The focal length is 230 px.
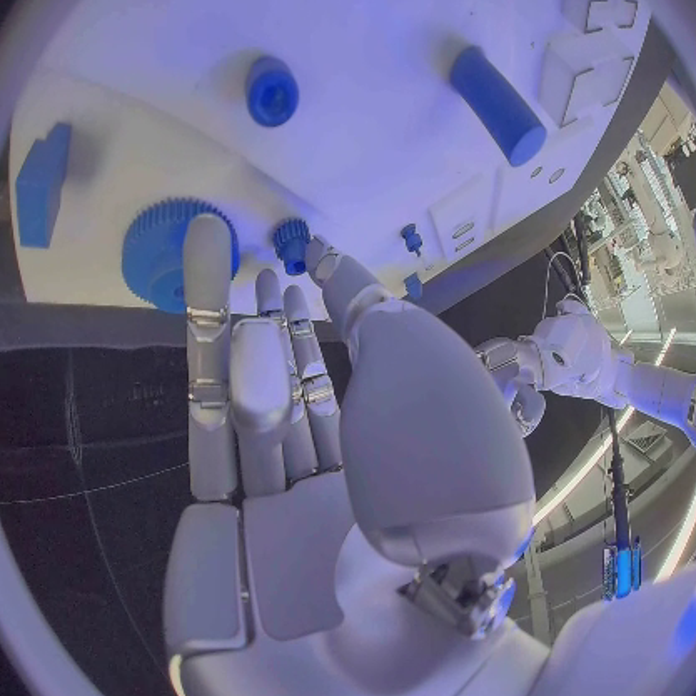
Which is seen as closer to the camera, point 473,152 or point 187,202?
point 187,202

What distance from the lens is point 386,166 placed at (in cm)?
10.5

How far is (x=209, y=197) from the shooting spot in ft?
0.268

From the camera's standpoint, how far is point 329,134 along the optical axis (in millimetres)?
77

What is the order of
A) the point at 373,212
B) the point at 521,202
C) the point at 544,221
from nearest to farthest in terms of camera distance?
1. the point at 373,212
2. the point at 521,202
3. the point at 544,221

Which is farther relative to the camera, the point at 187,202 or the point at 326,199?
the point at 326,199

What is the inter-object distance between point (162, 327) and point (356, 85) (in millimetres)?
192

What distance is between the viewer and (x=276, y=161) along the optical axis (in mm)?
76

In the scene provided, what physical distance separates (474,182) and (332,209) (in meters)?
0.115

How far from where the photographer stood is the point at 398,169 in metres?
0.111

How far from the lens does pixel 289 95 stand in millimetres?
41

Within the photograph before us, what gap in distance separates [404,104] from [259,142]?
0.062 metres

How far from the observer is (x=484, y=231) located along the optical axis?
0.221 m

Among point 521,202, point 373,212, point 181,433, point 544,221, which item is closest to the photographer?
point 373,212

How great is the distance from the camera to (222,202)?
0.088m

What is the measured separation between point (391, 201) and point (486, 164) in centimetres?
8.1

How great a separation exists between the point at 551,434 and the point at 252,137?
1363mm

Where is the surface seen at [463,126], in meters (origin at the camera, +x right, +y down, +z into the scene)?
(0.063, -0.099, 0.090)

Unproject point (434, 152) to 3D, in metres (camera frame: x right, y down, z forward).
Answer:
(0.050, -0.091, 0.105)

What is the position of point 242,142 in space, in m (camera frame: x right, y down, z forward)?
(-0.038, -0.058, 0.062)

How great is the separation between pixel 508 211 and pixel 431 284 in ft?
0.570

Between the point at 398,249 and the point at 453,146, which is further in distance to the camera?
the point at 398,249

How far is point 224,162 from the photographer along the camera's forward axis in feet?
0.235
